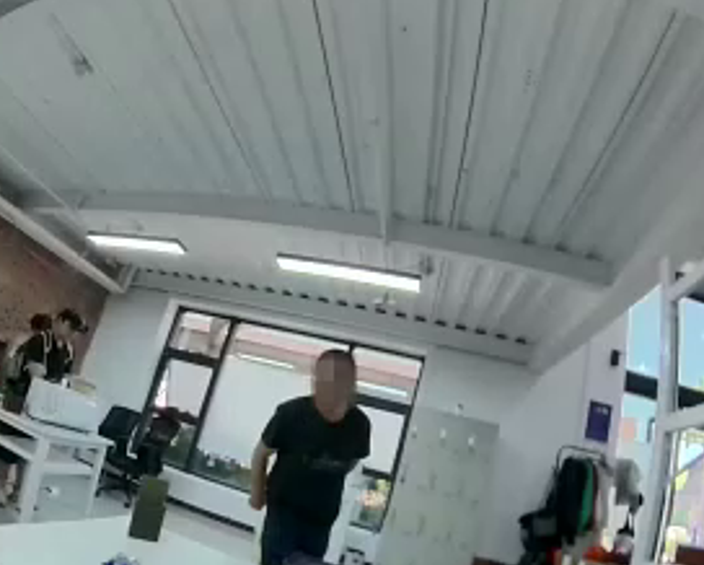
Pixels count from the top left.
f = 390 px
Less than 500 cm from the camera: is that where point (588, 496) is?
yes
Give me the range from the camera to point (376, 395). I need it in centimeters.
about 448.9 cm
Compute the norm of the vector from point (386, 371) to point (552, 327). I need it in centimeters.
about 195.8 cm
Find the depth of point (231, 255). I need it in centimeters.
about 420.8 cm
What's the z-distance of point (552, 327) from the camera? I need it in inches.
about 148.4 in
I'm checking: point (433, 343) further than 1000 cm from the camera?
no
